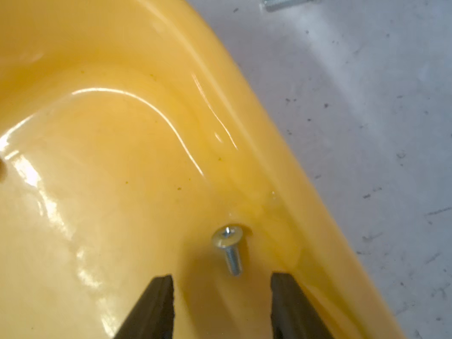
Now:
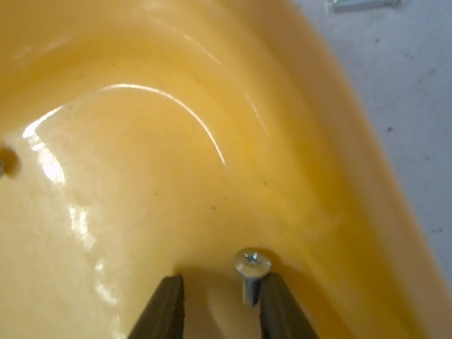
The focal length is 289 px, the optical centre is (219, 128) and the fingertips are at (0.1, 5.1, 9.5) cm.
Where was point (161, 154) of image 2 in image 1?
[129, 146]
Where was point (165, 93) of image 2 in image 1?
[129, 92]
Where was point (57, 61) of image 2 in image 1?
[31, 73]
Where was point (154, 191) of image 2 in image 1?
[125, 179]
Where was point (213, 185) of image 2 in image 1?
[177, 168]
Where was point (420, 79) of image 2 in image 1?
[347, 60]
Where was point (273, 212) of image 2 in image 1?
[231, 186]
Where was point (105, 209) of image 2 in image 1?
[82, 201]
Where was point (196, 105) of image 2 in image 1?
[156, 100]
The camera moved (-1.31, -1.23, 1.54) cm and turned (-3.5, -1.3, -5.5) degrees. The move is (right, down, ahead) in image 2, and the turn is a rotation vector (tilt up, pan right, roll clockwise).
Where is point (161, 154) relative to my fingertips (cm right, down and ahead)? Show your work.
In image 1: (129, 146)
Lens distortion: small
Corrected for the turn = (129, 146) rotated by (3.5, 1.3, 5.5) degrees = (136, 120)
Disparity in y = 120 - 154 = -34 px
Pixels from centre = 120 - 128 = -8 px
Depth = (focal length · move down - pixels from centre · move ahead) / disparity = (289 · (-1.23) - (-8) · 1.54) / (-34) = (-355.47 - (-12.32)) / (-34) = -343.15 / (-34) = 10.1 cm
Right of the camera = (x - centre x) · depth / focal length = (161 - 219) · 10.1 / 289 = -2.0 cm
Down from the camera = (y - centre y) · depth / focal length = (154 - 128) · 10.1 / 289 = 0.9 cm
Offset = (right, down, depth) - fingertips = (-2.0, 0.9, 10.1) - (0.1, 5.1, 9.5) = (-2.1, -4.2, 0.6) cm
Between the fingers? no
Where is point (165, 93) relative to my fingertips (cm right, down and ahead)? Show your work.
In image 1: (129, 92)
Lens distortion: small
Corrected for the turn = (129, 92) rotated by (3.5, 1.3, 5.5) degrees = (140, 66)
Disparity in y = 66 - 93 = -27 px
Pixels from centre = 66 - 128 = -62 px
Depth = (focal length · move down - pixels from centre · move ahead) / disparity = (289 · (-1.23) - (-62) · 1.54) / (-27) = (-355.47 - (-95.48)) / (-27) = -259.99 / (-27) = 9.6 cm
Right of the camera = (x - centre x) · depth / focal length = (165 - 219) · 9.6 / 289 = -1.8 cm
Down from the camera = (y - centre y) · depth / focal length = (93 - 128) · 9.6 / 289 = -1.2 cm
Offset = (right, down, depth) - fingertips = (-1.8, -1.2, 9.6) - (0.1, 5.1, 9.5) = (-1.9, -6.3, 0.1) cm
Between the fingers? no
